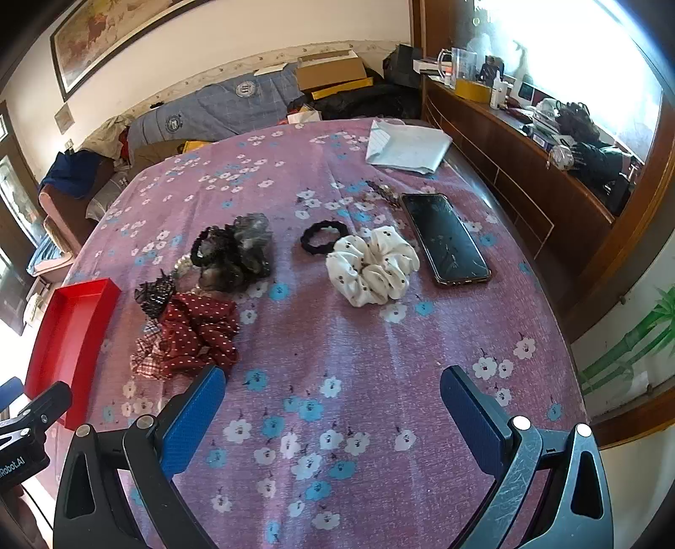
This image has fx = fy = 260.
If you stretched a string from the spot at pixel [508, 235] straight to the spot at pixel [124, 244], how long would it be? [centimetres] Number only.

65.8

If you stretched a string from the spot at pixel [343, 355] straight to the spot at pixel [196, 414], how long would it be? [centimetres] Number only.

16.3

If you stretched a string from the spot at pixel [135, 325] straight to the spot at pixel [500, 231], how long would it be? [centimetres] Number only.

51.4

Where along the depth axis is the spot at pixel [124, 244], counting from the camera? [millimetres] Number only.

384

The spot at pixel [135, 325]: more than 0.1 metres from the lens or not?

Yep.

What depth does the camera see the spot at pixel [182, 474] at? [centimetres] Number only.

16.8

